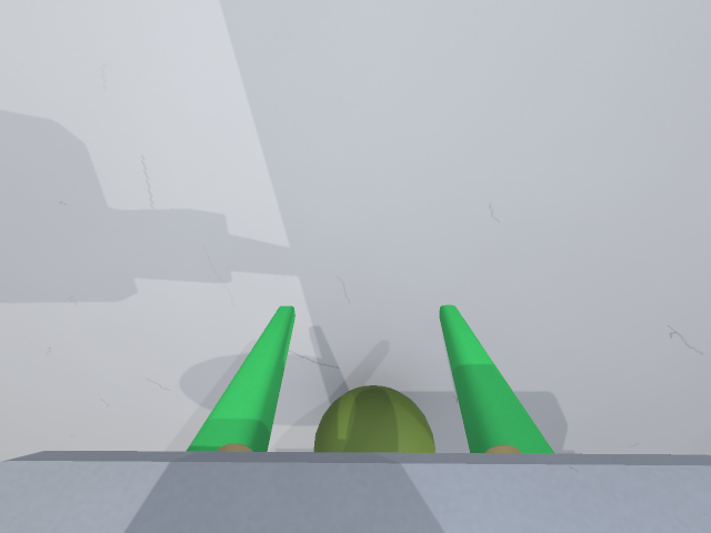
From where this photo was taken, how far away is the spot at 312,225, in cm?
Approximately 10.4 cm.
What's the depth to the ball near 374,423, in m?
Its depth is about 0.113 m.
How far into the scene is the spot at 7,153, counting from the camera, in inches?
Estimated at 3.7 in.
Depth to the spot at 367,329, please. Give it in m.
Roughly 0.124 m.
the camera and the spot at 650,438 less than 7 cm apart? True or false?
False.
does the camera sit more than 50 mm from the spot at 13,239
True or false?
True.
